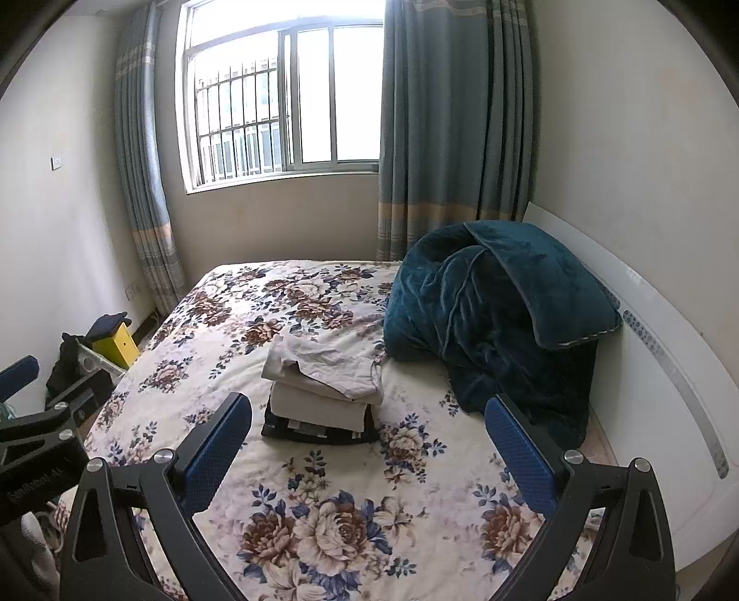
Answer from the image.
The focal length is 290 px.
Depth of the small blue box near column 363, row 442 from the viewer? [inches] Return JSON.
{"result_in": null}
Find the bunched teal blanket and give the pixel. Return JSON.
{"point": [494, 324]}
